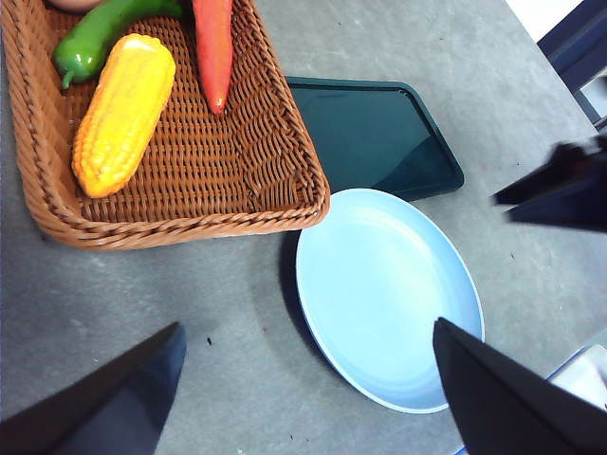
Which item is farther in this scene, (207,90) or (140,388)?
(207,90)

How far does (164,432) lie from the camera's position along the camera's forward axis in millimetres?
261

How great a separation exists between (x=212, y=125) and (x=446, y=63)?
0.473 m

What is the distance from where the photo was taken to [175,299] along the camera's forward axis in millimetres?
301

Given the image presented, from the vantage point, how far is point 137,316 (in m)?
0.284

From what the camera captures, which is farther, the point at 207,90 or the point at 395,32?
the point at 395,32

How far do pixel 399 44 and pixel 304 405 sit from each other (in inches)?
21.33

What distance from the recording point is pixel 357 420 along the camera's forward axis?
12.85 inches

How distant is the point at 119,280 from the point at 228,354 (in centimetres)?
8.9

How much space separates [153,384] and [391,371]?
0.287 metres

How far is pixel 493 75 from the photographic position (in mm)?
760

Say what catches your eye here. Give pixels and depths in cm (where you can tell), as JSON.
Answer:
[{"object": "brown wicker basket", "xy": [285, 204]}, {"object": "corn", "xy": [124, 114], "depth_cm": 28.4}, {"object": "green pepper", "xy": [95, 38], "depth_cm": 31.9}]

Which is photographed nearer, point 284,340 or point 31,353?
point 31,353

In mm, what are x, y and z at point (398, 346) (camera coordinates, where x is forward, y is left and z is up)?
(373, -76, -103)

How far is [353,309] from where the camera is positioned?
1.207ft

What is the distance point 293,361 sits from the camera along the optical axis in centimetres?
32.3

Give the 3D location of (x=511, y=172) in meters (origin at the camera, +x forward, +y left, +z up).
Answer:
(0.629, -0.292, 0.080)

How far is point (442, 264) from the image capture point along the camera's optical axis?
1.434ft
